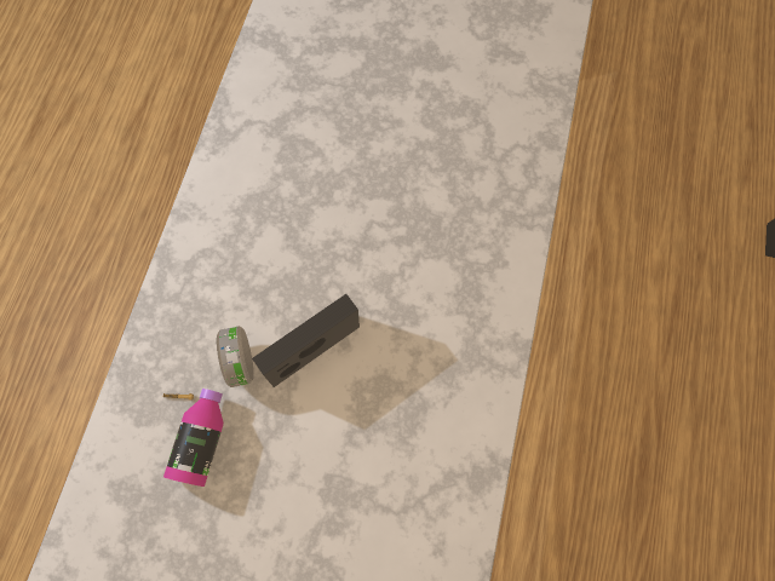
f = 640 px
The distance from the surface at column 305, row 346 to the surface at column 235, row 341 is 4 inches.
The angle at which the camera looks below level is 72°.
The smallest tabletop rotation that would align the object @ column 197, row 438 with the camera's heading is 9°.
